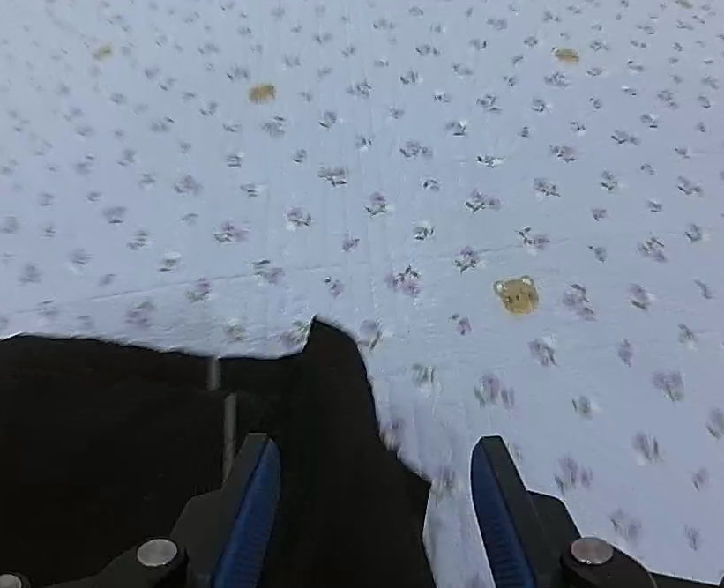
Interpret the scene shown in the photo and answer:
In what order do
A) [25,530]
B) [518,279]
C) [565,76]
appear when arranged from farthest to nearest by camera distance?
1. [565,76]
2. [518,279]
3. [25,530]

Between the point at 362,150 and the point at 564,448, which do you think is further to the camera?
the point at 362,150

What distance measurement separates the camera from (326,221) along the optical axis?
1.104 ft

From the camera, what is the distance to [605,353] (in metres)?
0.270

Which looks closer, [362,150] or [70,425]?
[70,425]

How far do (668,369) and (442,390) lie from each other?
5.00 inches

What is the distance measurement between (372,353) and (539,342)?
8.8 cm

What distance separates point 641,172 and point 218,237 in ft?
0.947

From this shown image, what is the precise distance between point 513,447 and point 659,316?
12.0 cm

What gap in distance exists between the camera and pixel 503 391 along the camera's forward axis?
0.864 feet

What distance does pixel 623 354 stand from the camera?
0.881 feet

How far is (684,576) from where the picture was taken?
0.198 m

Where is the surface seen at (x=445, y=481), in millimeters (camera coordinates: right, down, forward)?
(38, 86, 238)

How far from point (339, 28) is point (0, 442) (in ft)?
1.372

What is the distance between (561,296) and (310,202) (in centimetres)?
16.5

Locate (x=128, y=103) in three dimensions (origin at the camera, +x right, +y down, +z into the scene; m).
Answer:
(-0.201, -0.164, 0.418)

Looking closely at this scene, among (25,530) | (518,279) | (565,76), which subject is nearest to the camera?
(25,530)

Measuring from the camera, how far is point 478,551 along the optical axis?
21.7cm

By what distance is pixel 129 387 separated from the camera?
0.222m

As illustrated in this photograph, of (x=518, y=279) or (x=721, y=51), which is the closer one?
(x=518, y=279)

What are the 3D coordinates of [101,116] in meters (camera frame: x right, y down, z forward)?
(-0.224, -0.153, 0.414)

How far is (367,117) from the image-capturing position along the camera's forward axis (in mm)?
384

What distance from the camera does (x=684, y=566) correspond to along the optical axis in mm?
200
